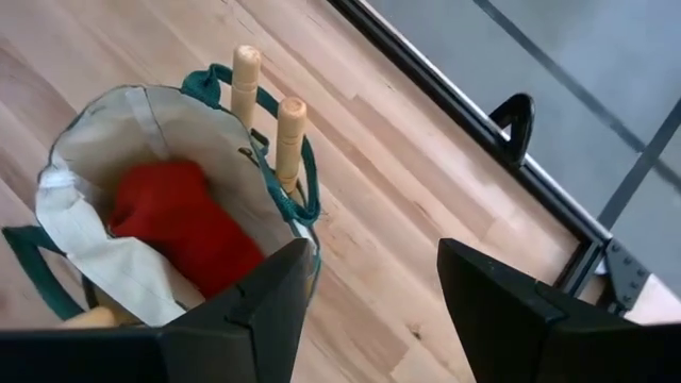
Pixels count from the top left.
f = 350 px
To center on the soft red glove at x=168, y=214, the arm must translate left.
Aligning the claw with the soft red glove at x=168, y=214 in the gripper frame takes 0.149 m left and 0.054 m down.
